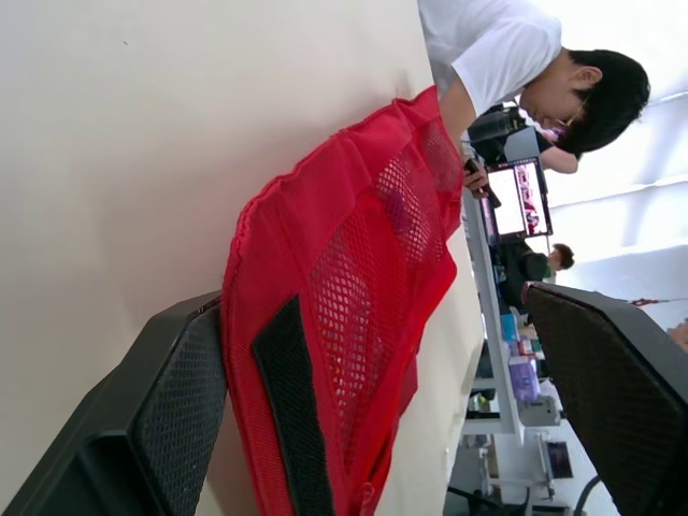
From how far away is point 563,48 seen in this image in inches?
37.08

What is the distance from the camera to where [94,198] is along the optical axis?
0.099 m

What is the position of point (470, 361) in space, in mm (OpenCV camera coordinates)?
(163, 131, 550)

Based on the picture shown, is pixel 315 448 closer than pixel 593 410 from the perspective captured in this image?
No

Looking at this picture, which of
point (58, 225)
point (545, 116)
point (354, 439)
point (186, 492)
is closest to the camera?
point (186, 492)

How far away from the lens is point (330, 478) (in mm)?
122

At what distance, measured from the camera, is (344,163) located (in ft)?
0.575

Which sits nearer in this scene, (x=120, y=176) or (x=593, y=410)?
(x=593, y=410)

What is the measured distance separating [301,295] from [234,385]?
0.034 metres

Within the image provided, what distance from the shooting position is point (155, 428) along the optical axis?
6.0cm

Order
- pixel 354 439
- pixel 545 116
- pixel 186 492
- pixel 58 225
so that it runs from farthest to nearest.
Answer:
pixel 545 116 → pixel 354 439 → pixel 58 225 → pixel 186 492

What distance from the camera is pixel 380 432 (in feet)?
0.616

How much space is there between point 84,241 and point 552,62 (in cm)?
108.4

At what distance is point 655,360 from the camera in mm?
63

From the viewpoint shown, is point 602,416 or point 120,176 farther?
point 120,176

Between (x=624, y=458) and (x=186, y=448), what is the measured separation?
70 millimetres

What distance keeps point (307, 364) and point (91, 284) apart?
0.177 feet

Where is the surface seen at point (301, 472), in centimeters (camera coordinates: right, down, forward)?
(-1.1, 5.4, 10.8)

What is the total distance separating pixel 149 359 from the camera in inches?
2.58

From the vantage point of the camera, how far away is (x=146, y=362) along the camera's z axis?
6.5 cm

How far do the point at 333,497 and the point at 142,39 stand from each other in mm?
145

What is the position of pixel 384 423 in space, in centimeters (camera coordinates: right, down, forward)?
(1.8, 7.4, 19.3)

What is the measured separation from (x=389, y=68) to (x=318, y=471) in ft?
1.192
